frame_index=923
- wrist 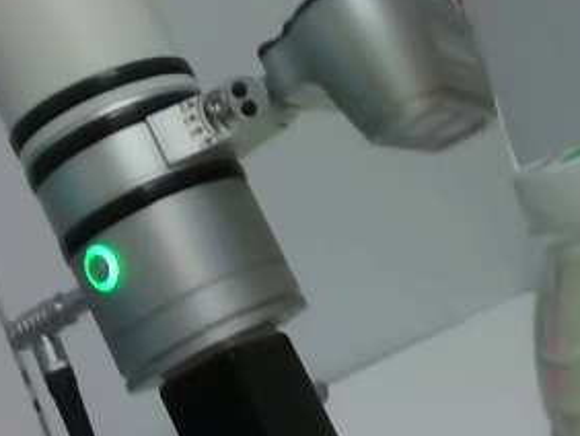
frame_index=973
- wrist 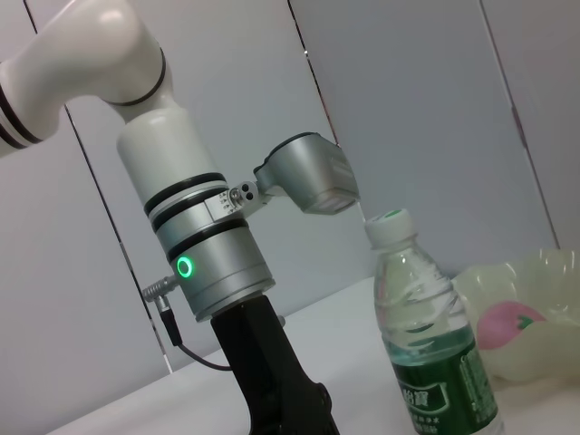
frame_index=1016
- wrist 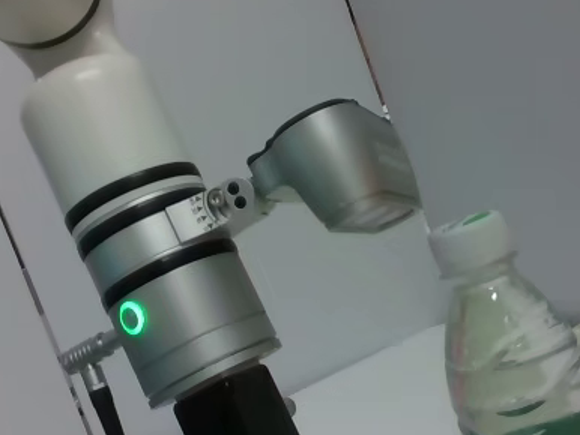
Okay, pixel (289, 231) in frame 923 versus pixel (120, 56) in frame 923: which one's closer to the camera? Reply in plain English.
Comparing pixel (289, 231) in frame 923 and pixel (120, 56) in frame 923, the smaller distance from the camera belongs to pixel (120, 56) in frame 923.

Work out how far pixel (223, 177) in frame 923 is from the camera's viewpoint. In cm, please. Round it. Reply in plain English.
From the lens, pixel (223, 177) in frame 923 is about 39 centimeters away.

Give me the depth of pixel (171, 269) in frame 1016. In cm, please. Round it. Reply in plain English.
As far as I can tell, pixel (171, 269) in frame 1016 is 36 centimeters from the camera.

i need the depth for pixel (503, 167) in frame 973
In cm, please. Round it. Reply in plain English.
As far as I can tell, pixel (503, 167) in frame 973 is 65 centimeters from the camera.

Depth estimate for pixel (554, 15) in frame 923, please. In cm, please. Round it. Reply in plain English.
The depth at pixel (554, 15) in frame 923 is 85 centimeters.

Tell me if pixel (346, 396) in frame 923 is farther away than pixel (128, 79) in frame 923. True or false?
true

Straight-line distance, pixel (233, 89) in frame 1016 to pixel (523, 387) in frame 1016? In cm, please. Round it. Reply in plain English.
Taking depth into account, pixel (233, 89) in frame 1016 and pixel (523, 387) in frame 1016 are 62 centimeters apart.

